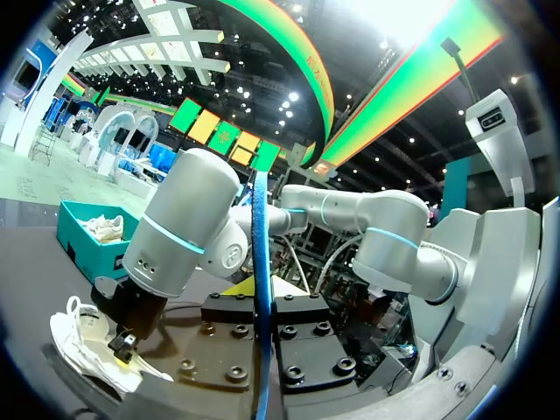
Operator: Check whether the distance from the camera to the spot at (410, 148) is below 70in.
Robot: no
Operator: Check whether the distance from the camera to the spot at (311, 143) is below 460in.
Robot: yes
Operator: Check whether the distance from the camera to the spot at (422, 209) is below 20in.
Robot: yes
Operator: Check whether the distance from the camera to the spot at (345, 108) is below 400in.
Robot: yes
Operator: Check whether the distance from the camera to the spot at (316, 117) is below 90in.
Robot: no
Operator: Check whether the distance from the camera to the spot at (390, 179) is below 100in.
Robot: no
